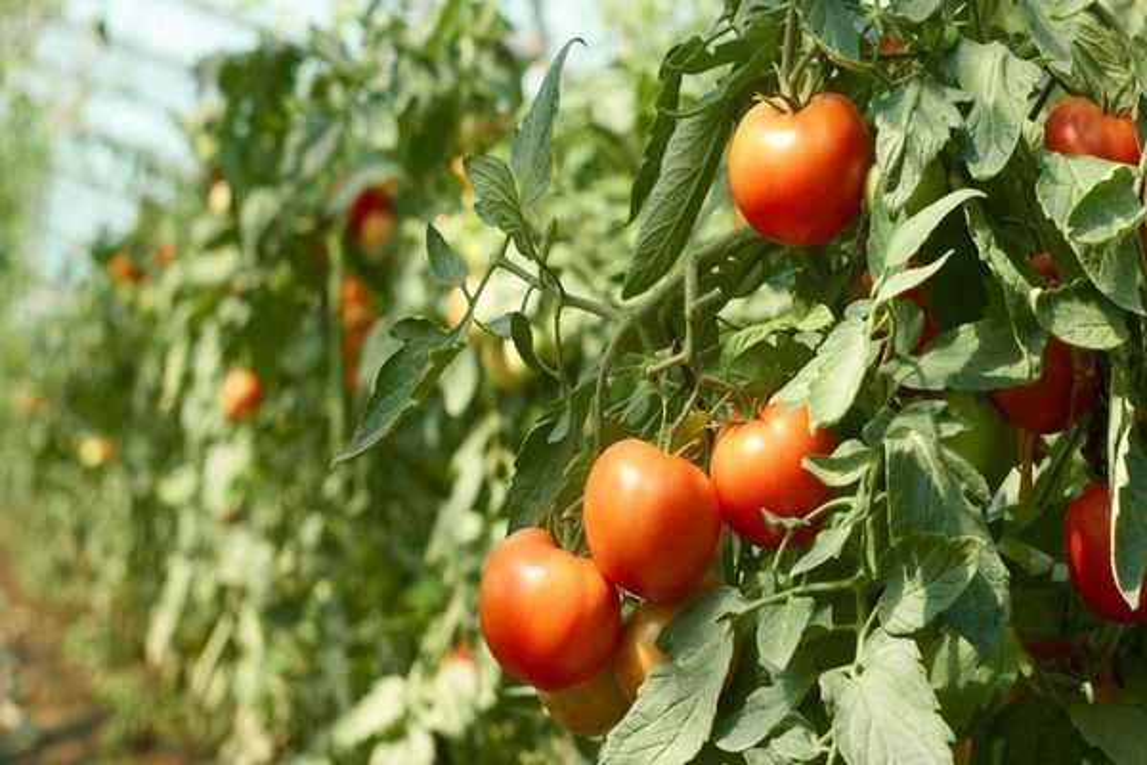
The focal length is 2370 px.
[request] the depth at the green tomato located at <983, 437>? Reply in plain English.
[reply] Estimated at 1060 mm.
[request] please estimate depth for the cluster of tomatoes
Reply in plain English.
[reply] Around 1053 mm.
[request] Looking at this photo, what's the depth of the green leaf located at <677, 196>? Reply in plain English.
[reply] About 1103 mm.
[request] How far are the green leaf located at <677, 196> and pixel <933, 373> from each other? Reply in plain English.
[reply] Estimated: 168 mm.
[request] distance from camera to the tomato located at <547, 612>? Reply in plain English.
[reply] About 1063 mm.
[request] need distance pixel <786, 503> to the tomato located at <547, 612>
Reply in plain English.
[reply] Around 119 mm.
[request] Taking 540 mm as the threshold, is pixel <1098, 393> beyond it from the camera? (yes/no)
[reply] Yes.
[request] What is the depth value of pixel <748, 479>? Reply in plain English.
[reply] Depth: 1040 mm.
